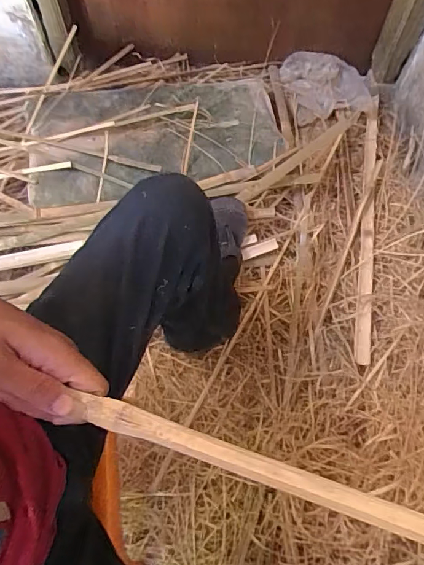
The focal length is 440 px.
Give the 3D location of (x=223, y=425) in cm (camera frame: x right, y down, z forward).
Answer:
(2.0, 24.6, 76.3)

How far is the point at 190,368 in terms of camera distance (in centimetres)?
85.8

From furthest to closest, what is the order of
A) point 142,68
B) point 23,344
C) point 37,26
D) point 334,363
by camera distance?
1. point 142,68
2. point 37,26
3. point 334,363
4. point 23,344

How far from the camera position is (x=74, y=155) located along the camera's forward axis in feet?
3.20

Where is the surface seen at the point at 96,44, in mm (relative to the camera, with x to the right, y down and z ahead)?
(-297, -614, 1142)

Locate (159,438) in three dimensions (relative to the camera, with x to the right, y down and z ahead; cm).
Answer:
(-3.6, 10.7, 30.3)

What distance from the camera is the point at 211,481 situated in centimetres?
73.3

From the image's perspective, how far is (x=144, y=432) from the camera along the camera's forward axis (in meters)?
0.30

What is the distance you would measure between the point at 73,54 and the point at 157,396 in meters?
0.87

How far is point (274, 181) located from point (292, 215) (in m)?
0.09

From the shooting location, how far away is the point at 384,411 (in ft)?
2.34

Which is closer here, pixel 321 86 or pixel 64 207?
pixel 64 207

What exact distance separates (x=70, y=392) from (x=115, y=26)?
1168mm

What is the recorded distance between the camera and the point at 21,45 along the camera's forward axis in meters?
1.05

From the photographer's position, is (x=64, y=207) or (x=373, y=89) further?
(x=373, y=89)

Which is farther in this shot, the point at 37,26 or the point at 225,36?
the point at 225,36

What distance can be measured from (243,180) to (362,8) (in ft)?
2.00

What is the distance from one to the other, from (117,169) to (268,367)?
1.737 ft

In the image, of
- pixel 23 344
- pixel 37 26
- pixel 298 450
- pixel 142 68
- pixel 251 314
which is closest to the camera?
pixel 23 344

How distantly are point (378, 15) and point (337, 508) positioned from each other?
1265 millimetres

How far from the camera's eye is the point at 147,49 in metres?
1.25

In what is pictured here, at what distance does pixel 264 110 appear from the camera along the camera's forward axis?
3.608ft

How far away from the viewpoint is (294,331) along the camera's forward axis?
2.852ft
